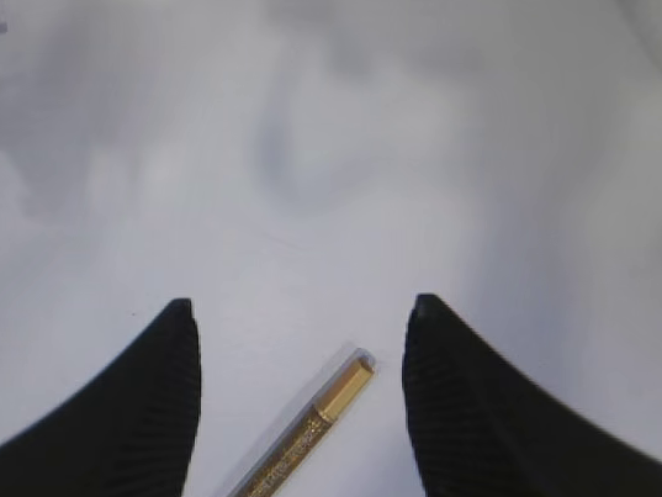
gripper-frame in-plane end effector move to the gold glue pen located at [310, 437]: 0.01 meters to the right, then 0.17 meters down.
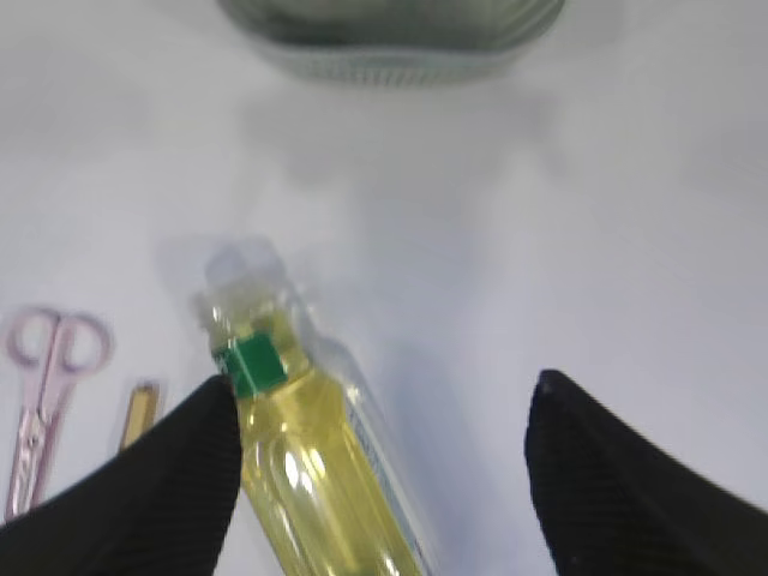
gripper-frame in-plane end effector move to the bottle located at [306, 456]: 0.03 meters to the left, then 0.12 meters down.
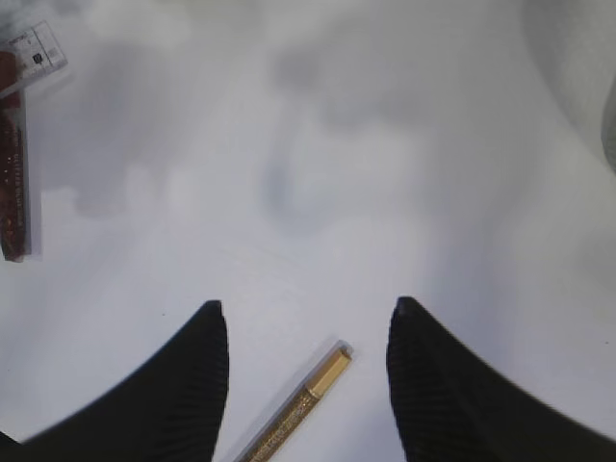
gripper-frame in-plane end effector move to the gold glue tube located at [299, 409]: 0.00 meters to the left, then 0.17 meters down.
